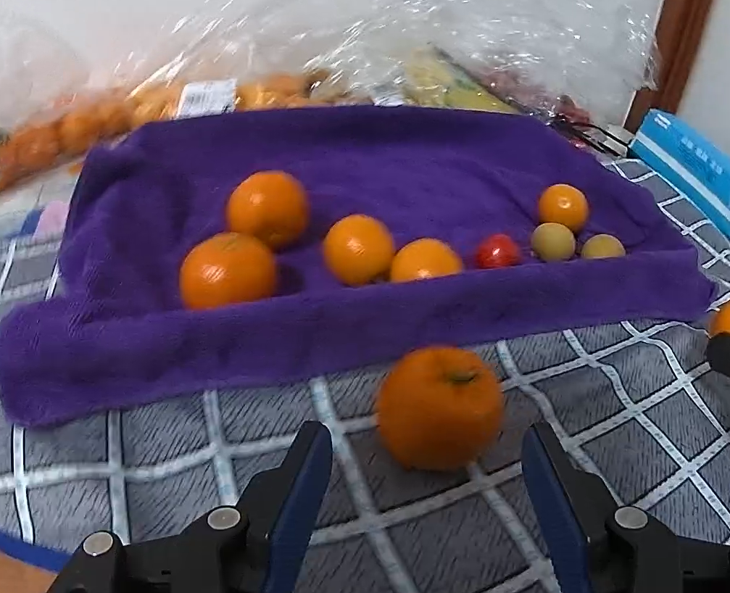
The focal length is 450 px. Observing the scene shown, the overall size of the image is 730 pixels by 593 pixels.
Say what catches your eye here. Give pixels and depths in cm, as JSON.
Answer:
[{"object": "green stem", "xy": [462, 377], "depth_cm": 13.7}, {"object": "small red fruit", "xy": [498, 251], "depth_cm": 21.4}]

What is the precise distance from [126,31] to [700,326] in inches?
21.18

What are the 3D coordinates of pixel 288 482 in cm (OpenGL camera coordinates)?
(-1.7, -3.8, -8.6)

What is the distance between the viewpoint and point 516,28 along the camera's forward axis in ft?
1.157

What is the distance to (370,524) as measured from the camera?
13.0 cm

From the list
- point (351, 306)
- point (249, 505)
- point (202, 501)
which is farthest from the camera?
point (351, 306)

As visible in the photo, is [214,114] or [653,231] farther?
[214,114]

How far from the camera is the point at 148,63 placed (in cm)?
33.0

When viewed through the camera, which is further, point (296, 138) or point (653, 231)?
point (296, 138)

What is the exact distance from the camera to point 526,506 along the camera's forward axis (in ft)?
0.447

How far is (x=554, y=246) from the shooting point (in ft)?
0.772

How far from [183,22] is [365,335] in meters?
0.343

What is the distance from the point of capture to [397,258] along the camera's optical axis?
0.638 feet

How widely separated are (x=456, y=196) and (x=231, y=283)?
177 mm

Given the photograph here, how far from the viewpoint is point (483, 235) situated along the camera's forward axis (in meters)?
0.259

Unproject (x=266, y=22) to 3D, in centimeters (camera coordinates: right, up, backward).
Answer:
(-9.8, 24.9, -34.5)

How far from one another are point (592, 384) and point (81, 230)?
0.813 ft

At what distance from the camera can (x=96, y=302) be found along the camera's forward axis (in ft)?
0.471
